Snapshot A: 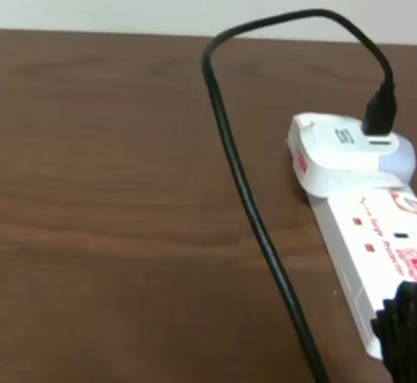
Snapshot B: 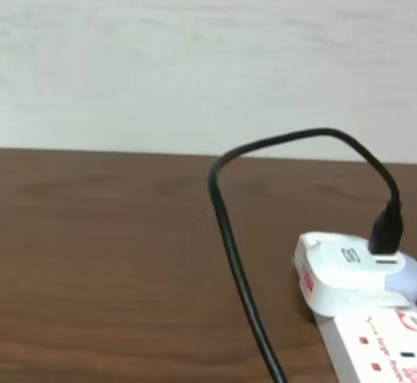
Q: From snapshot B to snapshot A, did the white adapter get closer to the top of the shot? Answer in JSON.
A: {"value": "yes"}
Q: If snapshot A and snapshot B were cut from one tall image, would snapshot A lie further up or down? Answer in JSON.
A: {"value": "down"}
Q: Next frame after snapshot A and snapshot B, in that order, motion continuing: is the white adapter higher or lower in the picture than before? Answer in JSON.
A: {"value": "lower"}
